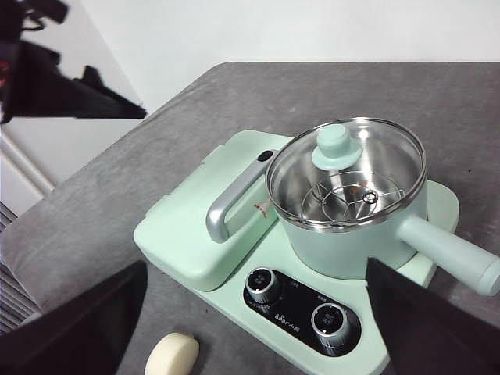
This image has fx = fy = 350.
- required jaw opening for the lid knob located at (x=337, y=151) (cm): 4.3
